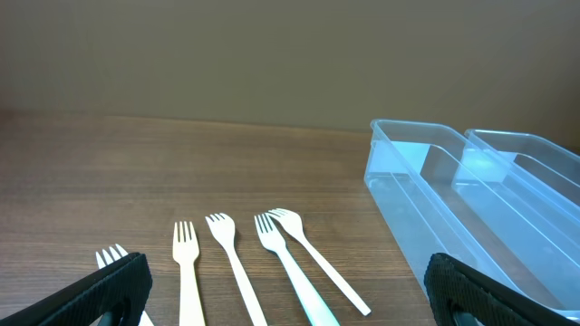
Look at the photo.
the fork near 309,292 distance along gripper axis (m): 0.126
planar gripper move to the fork near 309,292 (m): 0.018 to the right; 0.160 down
